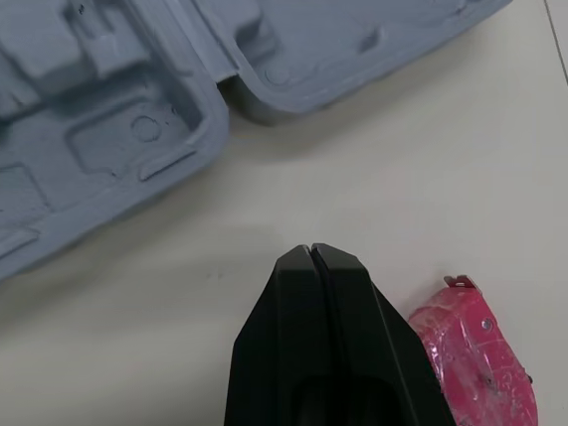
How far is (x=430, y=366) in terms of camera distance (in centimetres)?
6.3

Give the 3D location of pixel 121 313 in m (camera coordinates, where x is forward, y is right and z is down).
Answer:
(0.103, -0.043, 0.027)

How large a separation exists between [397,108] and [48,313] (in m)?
0.129

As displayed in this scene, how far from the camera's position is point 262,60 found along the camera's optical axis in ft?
0.418

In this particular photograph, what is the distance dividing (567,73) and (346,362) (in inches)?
7.44

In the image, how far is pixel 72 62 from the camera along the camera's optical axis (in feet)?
0.343

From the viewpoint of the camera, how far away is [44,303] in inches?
3.84

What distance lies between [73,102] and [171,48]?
1.22 inches

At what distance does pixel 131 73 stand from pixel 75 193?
36 millimetres

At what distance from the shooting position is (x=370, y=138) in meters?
0.139

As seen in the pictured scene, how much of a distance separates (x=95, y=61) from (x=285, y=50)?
0.060 m

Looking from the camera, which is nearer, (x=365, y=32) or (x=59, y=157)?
(x=59, y=157)

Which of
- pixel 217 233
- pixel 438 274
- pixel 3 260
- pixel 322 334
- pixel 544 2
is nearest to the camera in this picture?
pixel 322 334

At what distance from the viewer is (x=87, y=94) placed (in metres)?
0.107

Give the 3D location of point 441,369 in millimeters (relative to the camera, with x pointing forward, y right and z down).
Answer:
(118, 48, 48)

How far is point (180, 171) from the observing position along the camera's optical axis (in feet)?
0.337

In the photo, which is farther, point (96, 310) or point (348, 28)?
point (348, 28)

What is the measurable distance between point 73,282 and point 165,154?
41mm

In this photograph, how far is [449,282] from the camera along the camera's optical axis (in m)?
0.137

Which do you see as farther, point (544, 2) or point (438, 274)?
point (544, 2)

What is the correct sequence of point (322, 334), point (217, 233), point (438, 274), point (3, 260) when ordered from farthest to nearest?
point (438, 274)
point (217, 233)
point (3, 260)
point (322, 334)

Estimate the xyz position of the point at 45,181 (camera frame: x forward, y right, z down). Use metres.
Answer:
(0.101, -0.063, -0.008)

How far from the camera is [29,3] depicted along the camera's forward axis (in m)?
0.104
